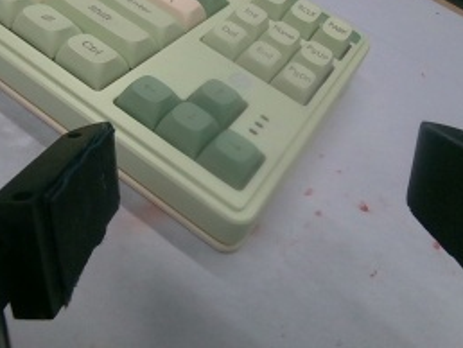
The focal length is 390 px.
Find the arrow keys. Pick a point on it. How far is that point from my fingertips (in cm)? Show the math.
Where the fingertips would meet: pixel (263, 155), depth ≈ 11.2 cm
Arrow keys: pixel (194, 128), depth ≈ 13.8 cm
Ahead = object depth - fingertip depth = 13.8 - 11.2 = 2.6 cm
Right of the fingertips ≈ -2.2 cm
Down from the fingertips ≈ -0.8 cm
Total distance = sqrt(ahead^2 + right^2 + down^2) = sqrt(2.6^2 + (-2.2)^2 + (-0.8)^2) = 3.5 cm
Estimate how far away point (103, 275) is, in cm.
12.5
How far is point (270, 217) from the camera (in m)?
0.160
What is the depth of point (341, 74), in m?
0.195
